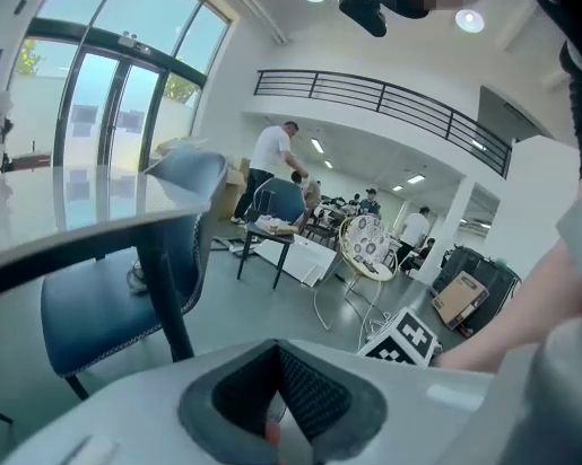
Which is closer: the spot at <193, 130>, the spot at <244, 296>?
the spot at <244, 296>
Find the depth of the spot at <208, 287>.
41.0 inches
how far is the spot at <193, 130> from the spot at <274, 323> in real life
153.7 inches
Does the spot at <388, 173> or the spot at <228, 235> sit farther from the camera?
the spot at <388, 173>
